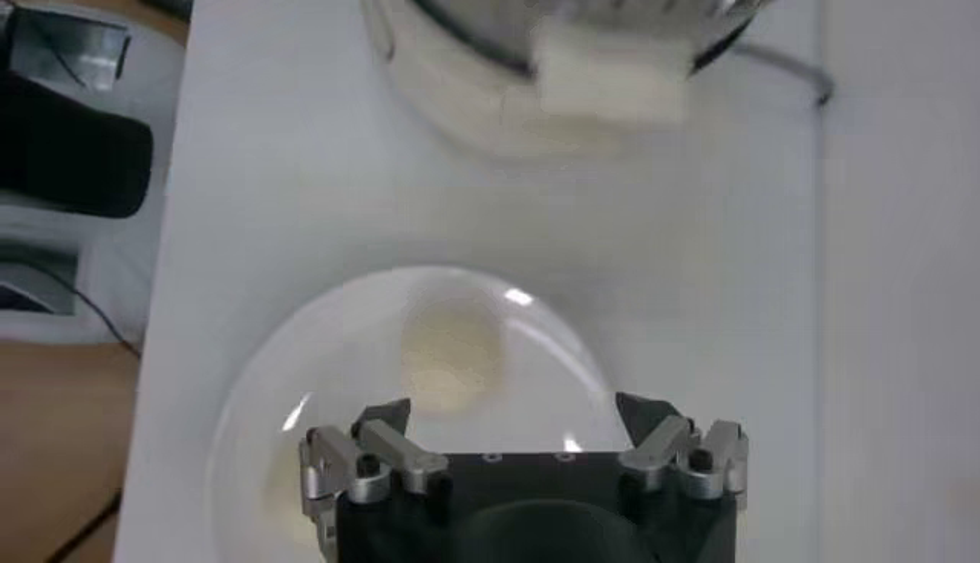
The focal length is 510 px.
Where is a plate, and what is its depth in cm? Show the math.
Position in the image: (369, 346)
Endpoints: (209, 466), (574, 333)
Span in the image = √((574 − 209)² + (466 − 333)²) = 388 px
True span ≈ 28.8 cm
Depth = focal length × true span / span in the image = 510 × 28.8 / 388 = 37.9 cm
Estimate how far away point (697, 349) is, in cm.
45.7
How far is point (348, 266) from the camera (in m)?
0.409
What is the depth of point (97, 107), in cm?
82.1
